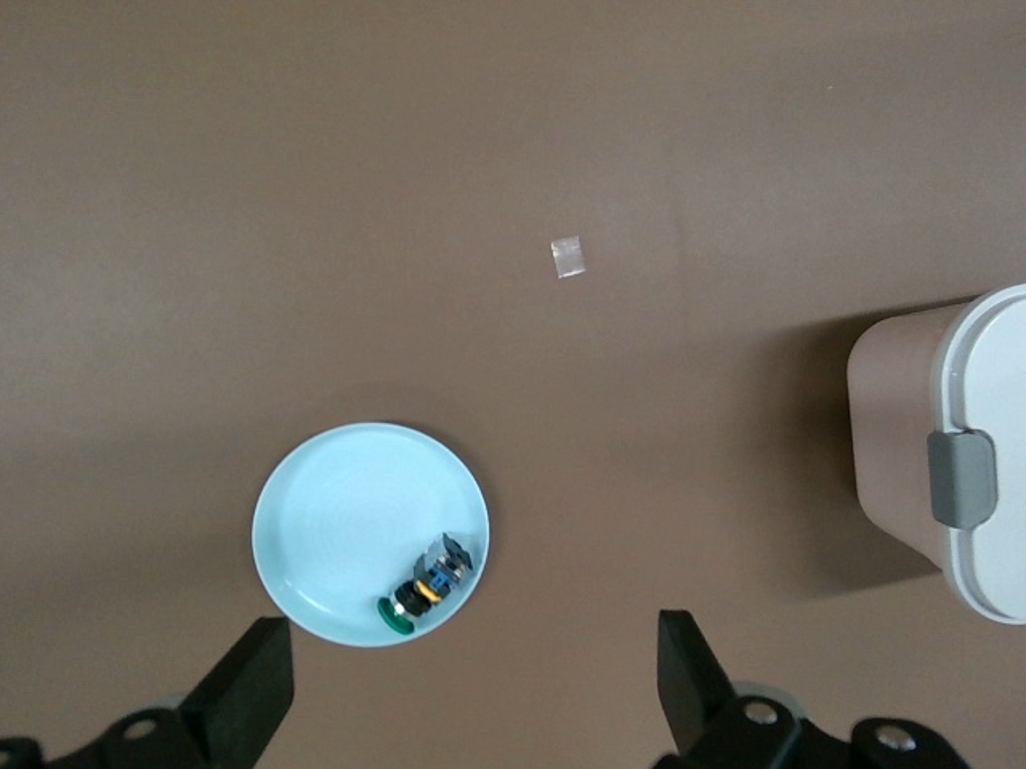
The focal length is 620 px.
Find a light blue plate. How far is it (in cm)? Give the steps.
Pixel: (361, 497)
Opposite edges: (254, 535), (488, 535)
Apparent size = 488 - 254 = 234 px
Physical size ≈ 18.5 cm
Depth = focal length · physical size / apparent size = 620 · 18.5 / 234 = 49.0 cm
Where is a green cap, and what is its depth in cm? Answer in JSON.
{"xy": [387, 609], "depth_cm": 49.3}
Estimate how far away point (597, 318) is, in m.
0.514
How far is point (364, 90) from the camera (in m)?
0.472
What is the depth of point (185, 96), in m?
0.458
